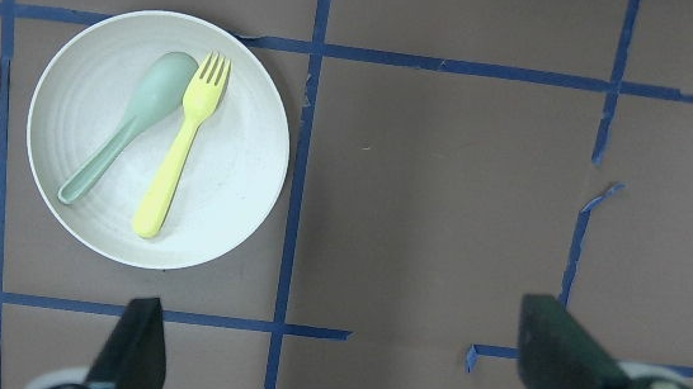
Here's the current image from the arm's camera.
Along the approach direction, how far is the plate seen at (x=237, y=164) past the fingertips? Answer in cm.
31.5cm
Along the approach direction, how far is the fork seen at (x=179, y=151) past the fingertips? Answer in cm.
30.4cm
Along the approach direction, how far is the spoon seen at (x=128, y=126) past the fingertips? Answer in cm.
30.1cm
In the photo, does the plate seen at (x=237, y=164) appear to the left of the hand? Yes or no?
yes
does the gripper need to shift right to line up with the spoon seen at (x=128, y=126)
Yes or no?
no
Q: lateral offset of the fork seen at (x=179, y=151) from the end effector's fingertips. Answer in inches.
left: 4.3in
